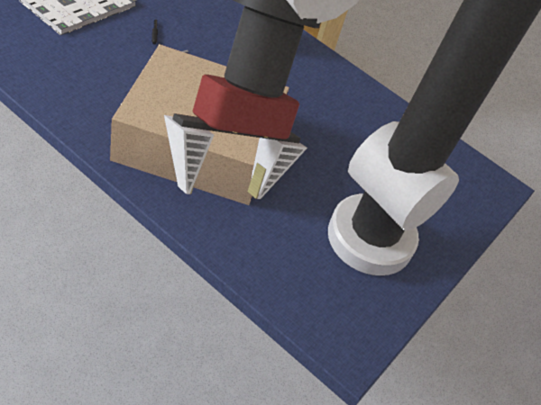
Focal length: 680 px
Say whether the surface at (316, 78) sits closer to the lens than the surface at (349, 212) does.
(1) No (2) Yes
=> 1
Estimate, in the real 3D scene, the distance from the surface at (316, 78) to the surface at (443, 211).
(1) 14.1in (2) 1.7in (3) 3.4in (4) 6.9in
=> 1
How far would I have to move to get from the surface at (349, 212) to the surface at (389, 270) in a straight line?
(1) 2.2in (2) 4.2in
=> 2
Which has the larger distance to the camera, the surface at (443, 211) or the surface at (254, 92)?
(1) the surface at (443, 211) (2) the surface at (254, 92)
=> 1
